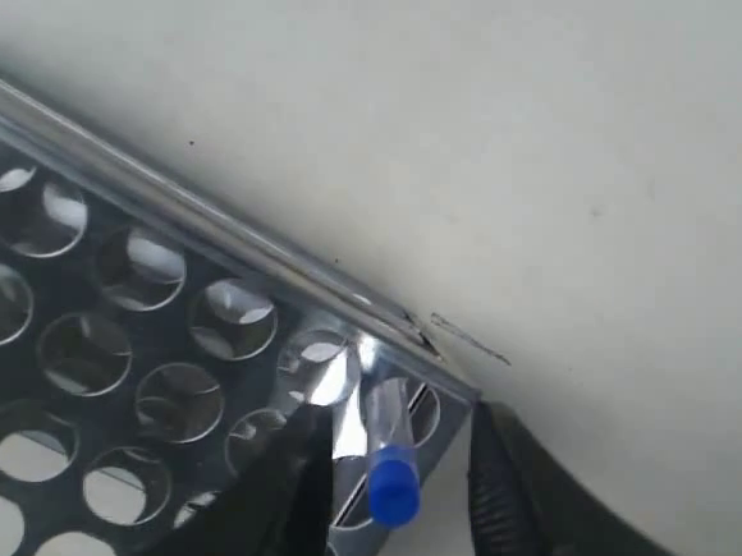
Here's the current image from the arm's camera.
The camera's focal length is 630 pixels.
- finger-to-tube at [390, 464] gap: 32mm
